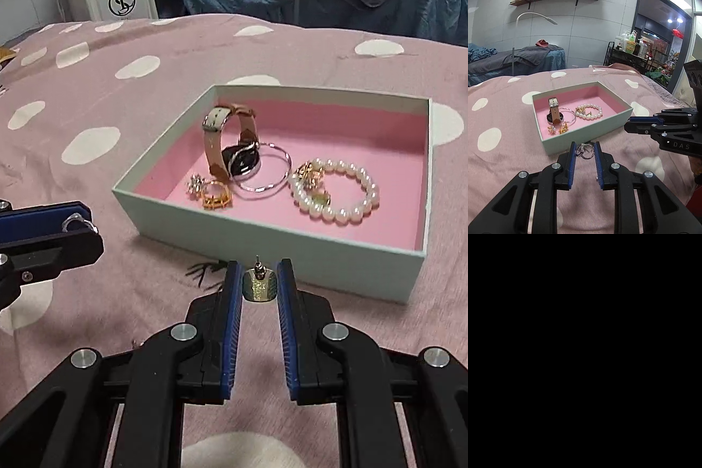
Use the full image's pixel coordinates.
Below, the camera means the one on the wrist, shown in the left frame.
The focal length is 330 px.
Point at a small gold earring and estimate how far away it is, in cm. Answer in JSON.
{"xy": [259, 285], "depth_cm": 11.8}
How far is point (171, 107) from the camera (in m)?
0.356
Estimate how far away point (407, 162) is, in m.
0.247
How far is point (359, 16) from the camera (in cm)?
78.0
